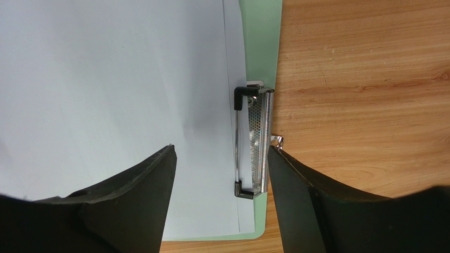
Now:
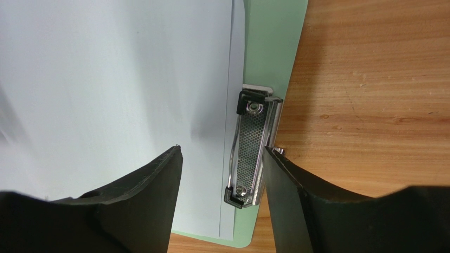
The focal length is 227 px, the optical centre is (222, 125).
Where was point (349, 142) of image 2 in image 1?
[324, 112]
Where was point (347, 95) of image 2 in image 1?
[320, 69]
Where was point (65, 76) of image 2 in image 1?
[32, 68]
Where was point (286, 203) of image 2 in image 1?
on the gripper
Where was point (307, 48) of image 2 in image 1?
[284, 27]
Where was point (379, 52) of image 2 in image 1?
[344, 29]
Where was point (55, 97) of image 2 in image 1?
[19, 93]
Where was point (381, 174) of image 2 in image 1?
[351, 139]
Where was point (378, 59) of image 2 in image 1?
[343, 35]
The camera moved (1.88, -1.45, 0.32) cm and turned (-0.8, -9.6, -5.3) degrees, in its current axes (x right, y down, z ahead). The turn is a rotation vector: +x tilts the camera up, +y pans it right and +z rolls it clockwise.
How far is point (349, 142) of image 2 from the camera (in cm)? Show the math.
Match in image 1: (324, 112)
Lens distortion: small
With the camera's turn undone = (324, 112) rotated by (0.8, 9.6, 5.3) degrees = (375, 120)
Shift in x = 375 − 349 = 26 px
Pixels from centre = 375 − 222 = 153 px
Depth = (focal length × move right − pixels from centre × move ahead) / shift = (227 × 1.88 − 153 × 0.32) / 26 = (426.76 − 48.96) / 26 = 377.8 / 26 = 14.5 cm
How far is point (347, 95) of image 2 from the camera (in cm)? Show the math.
Match in image 1: (320, 69)
Lens distortion: small
With the camera's turn undone = (320, 69) rotated by (0.8, 9.6, 5.3) degrees = (375, 72)
Shift in x = 375 − 347 = 28 px
Pixels from centre = 375 − 222 = 153 px
Depth = (focal length × move right − pixels from centre × move ahead) / shift = (227 × 1.88 − 153 × 0.32) / 28 = (426.76 − 48.96) / 28 = 377.8 / 28 = 13.5 cm
